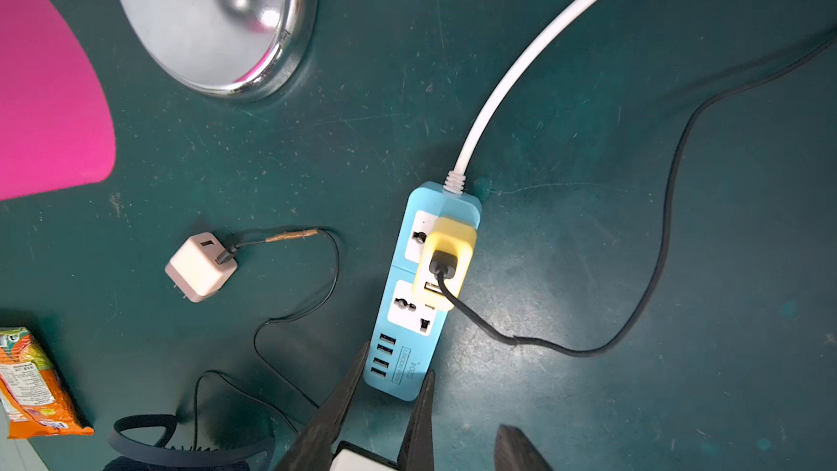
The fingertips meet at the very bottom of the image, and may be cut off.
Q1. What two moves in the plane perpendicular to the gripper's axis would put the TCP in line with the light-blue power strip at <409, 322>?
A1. Shift 0.004 m right and 0.046 m down.

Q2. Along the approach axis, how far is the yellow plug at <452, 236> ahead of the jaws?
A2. 0.095 m or so.

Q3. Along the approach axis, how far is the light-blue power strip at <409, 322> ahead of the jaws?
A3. 0.125 m or so.

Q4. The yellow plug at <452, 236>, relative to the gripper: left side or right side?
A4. Right, no doubt.

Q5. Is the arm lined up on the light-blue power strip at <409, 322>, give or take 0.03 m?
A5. Nope

